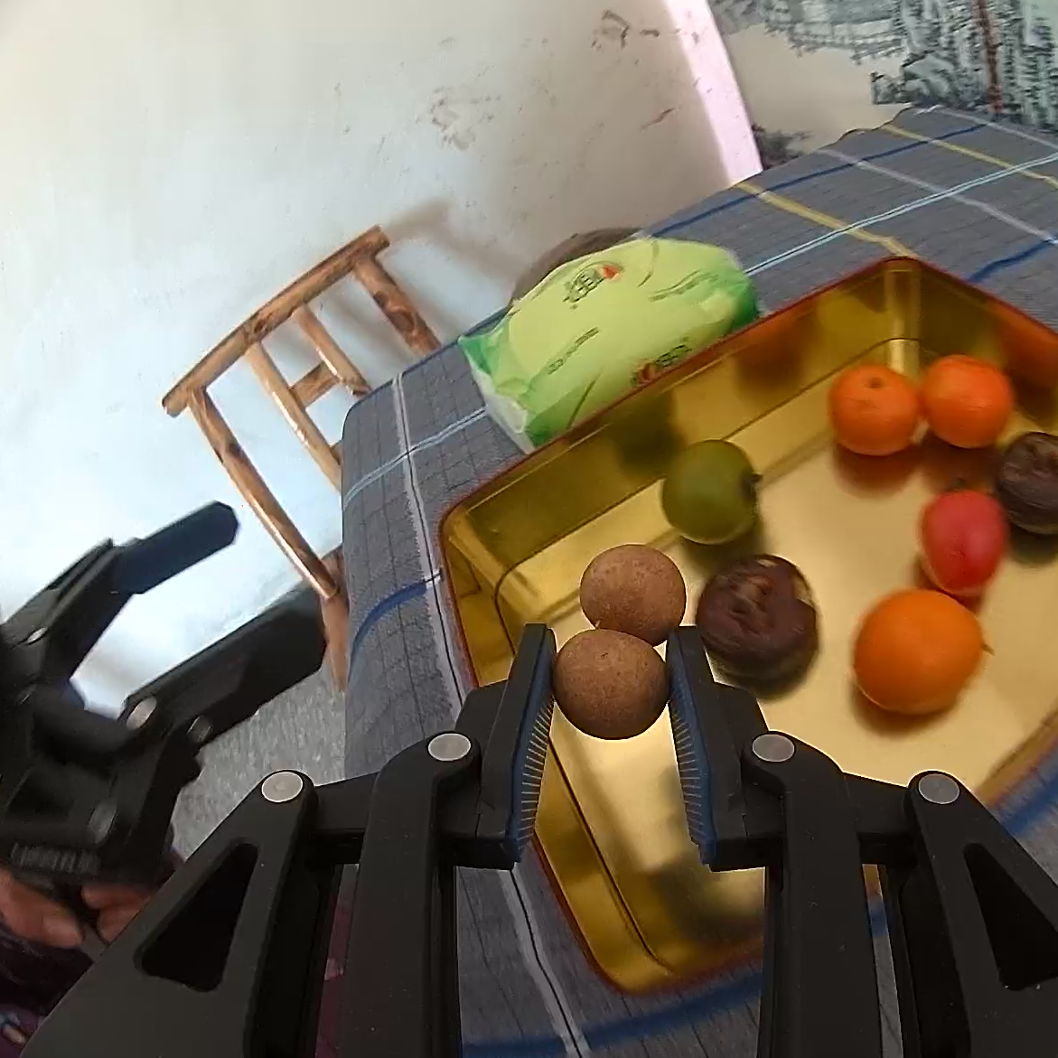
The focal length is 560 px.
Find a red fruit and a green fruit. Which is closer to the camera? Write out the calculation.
Red fruit: pixel (963, 525), depth ≈ 15.0 cm
Green fruit: pixel (712, 481), depth ≈ 19.1 cm
Depths: 15.0 < 19.1
Answer: red fruit
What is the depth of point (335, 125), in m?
0.642
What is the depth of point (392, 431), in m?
0.355
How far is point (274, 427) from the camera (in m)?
0.851
